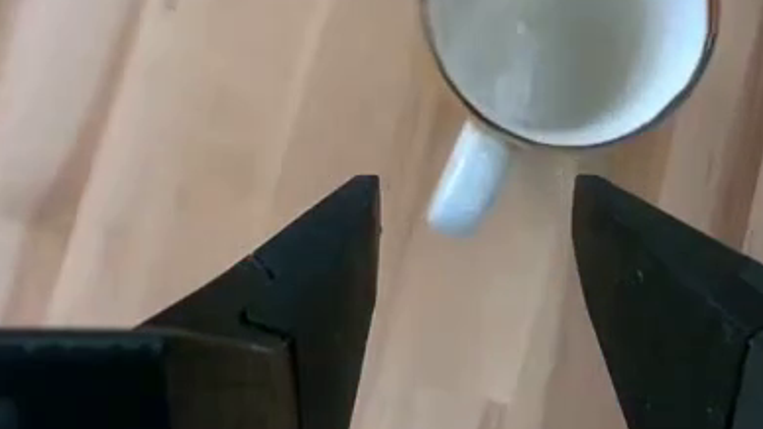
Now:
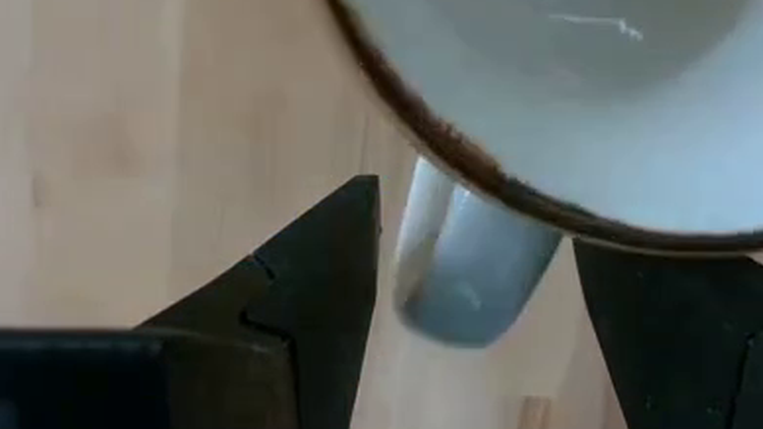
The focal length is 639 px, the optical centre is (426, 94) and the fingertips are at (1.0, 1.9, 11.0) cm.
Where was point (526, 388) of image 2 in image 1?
[487, 391]
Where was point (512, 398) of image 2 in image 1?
[477, 400]
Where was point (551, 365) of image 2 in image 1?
[505, 372]
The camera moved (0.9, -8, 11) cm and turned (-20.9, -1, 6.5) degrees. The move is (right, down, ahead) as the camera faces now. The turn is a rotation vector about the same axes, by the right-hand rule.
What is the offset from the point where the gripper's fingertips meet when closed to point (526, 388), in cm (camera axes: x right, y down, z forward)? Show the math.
Match in image 1: (487, 391)
Lens distortion: small
Corrected for the turn = (487, 391) rotated by (20.9, 1, -6.5) degrees = (510, 131)
Disparity in y = 131 - 388 = -257 px
Pixels from centre = 131 - 94 = 37 px
Depth = (focal length * move down - pixels from centre * move ahead) / disparity = (639 * (-8) - 37 * 11) / (-257) = (-5112 - 407) / (-257) = -5519 / (-257) = 21.5 cm
Right of the camera = (x - centre x) * depth / focal length = (526 - 426) * 21.5 / 639 = 3.4 cm
Down from the camera = (y - centre y) * depth / focal length = (388 - 94) * 21.5 / 639 = 9.9 cm
From the fingertips = (right, down, depth) - fingertips = (3.4, 9.9, 21.5) - (1.0, 1.9, 11.0) = (2.4, 8.0, 10.5) cm
Would the fingertips close on that exact spot? no
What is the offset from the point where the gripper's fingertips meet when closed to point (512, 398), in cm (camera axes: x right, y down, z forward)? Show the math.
Match in image 1: (477, 400)
Lens distortion: small
Corrected for the turn = (477, 400) rotated by (20.9, 1, -6.5) degrees = (502, 140)
Disparity in y = 140 - 398 = -258 px
Pixels from centre = 140 - 94 = 46 px
Depth = (focal length * move down - pixels from centre * move ahead) / disparity = (639 * (-8) - 46 * 11) / (-258) = (-5112 - 506) / (-258) = -5618 / (-258) = 21.8 cm
Right of the camera = (x - centre x) * depth / focal length = (512 - 426) * 21.8 / 639 = 2.9 cm
Down from the camera = (y - centre y) * depth / focal length = (398 - 94) * 21.8 / 639 = 10.4 cm
From the fingertips = (right, down, depth) - fingertips = (2.9, 10.4, 21.8) - (1.0, 1.9, 11.0) = (1.9, 8.5, 10.8) cm
Would the fingertips close on that exact spot? no
